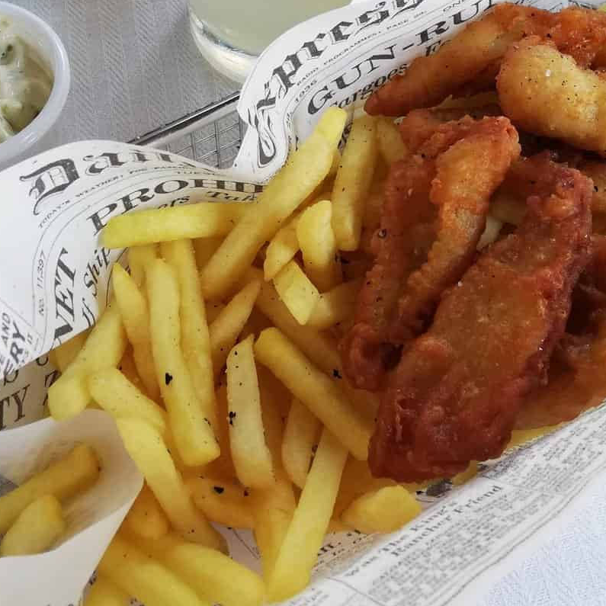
**Question:** Guess how far the pile of french fries at (229,395) is from the lens.
1. 40.7 cm
2. 28.2 cm
**Answer:** 2.

**Question:** Measure the pile of french fries at (229,395) to the golden french fry at (176,372), straight line. (Unit: cm)
**Answer:** 1.4 cm

**Question:** What distance separates the golden french fry at (176,372) from the camera?
1. 27.6 cm
2. 80.4 cm
3. 47.1 cm
4. 16.2 cm
**Answer:** 1.

**Question:** Is point (347,210) out past 10 cm from the camera?
1. Yes
2. No
**Answer:** 1.

**Question:** Say the depth of point (512,358).
1. 42.6 cm
2. 16.6 cm
3. 68.1 cm
4. 26.6 cm
**Answer:** 4.

**Question:** Need depth of point (66,209) from the camera.
1. 18.7 cm
2. 12.1 cm
3. 28.9 cm
**Answer:** 3.

**Question:** Let me know the depth of point (187,378).
1. 15.4 cm
2. 8.6 cm
3. 4.8 cm
4. 27.7 cm
**Answer:** 4.

